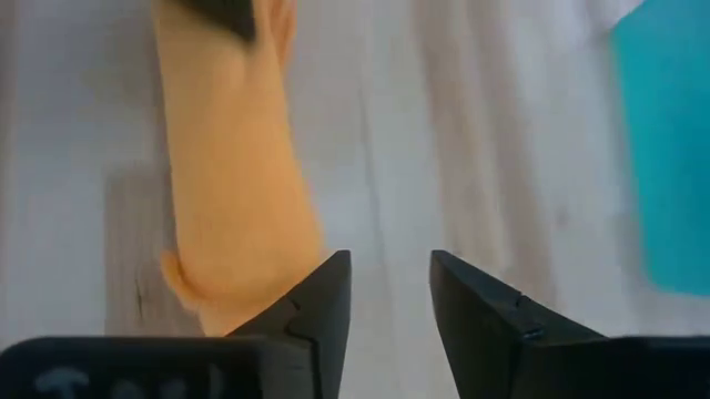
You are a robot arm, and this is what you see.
Judging by eye, the spot at 83,328 is 15 cm from the camera.
Of the spot at 313,87 and the spot at 531,94, the shallower in depth is the spot at 313,87.
From the camera's viewpoint, the closer of the spot at 416,244 and the spot at 101,163 is the spot at 101,163.
The scene depth at the spot at 513,360 is 6 cm.
The z-distance from the camera to the spot at 423,365 is 20 cm.
The spot at 416,244 and the spot at 83,328 sit about 17 cm from each other.
The Euclidean distance from the spot at 313,87 to the spot at 513,360 measures 18 cm.
